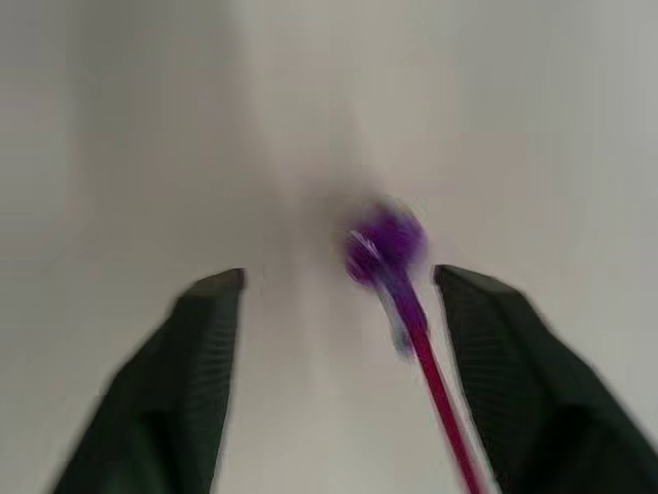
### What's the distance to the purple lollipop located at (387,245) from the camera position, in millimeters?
About 115 mm.

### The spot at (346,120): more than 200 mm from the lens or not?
no

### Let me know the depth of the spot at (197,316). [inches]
That's 2.9 in.

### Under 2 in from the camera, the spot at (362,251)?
no

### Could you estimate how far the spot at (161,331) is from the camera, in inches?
Estimated at 2.7 in.

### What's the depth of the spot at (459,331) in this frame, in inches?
That's 3.5 in.

